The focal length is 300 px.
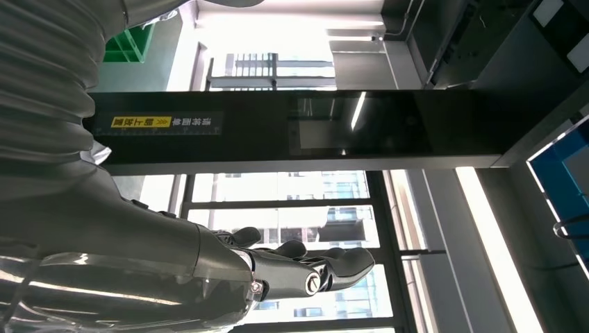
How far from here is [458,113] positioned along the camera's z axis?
49.7cm

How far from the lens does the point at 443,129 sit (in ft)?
1.572

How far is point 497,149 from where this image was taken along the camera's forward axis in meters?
0.463

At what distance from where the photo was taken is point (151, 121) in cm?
45.8

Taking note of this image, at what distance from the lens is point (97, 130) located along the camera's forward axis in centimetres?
44.8

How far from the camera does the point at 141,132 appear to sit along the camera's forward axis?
44.8cm

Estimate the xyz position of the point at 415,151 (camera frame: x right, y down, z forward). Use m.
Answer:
(0.186, -0.029, 0.456)

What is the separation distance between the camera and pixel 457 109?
19.73 inches

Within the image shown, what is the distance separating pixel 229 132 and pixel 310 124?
4.90 inches

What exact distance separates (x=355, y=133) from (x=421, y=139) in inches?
4.12

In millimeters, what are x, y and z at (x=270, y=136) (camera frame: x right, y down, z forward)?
(-35, -51, 453)

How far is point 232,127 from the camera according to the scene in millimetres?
458

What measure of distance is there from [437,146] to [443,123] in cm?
5.0

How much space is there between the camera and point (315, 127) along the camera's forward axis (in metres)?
0.466

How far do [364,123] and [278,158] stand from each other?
153 mm

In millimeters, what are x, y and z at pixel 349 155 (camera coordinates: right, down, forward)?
(83, -23, 448)
